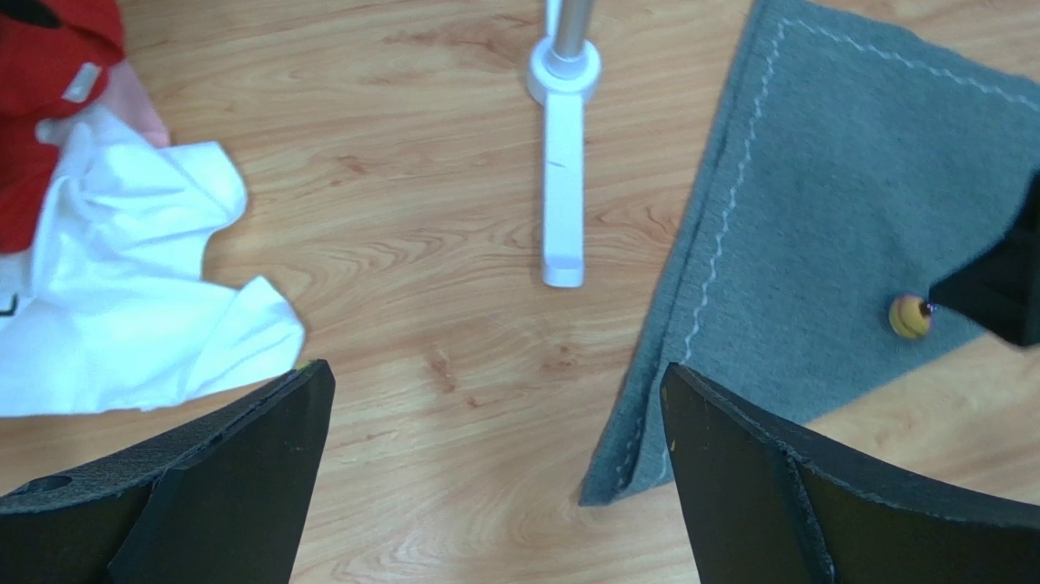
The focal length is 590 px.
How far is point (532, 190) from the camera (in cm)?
47.2
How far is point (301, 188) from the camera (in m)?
0.464
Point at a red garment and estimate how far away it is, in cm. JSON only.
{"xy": [51, 63], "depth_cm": 38.0}
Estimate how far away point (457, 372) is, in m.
0.433
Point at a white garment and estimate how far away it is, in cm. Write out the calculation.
Position in the image: (84, 325)
Opposite edges: (83, 111), (108, 409)
Apparent size = sqrt((108 - 83)^2 + (409 - 111)^2) = 299 px
Real size ≈ 21.7 cm
Depth = focal length * real size / apparent size = 590 * 21.7 / 299 = 42.8 cm
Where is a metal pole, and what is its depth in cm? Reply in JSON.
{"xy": [569, 45], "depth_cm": 43.8}
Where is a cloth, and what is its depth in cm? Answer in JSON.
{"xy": [880, 140], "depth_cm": 49.7}
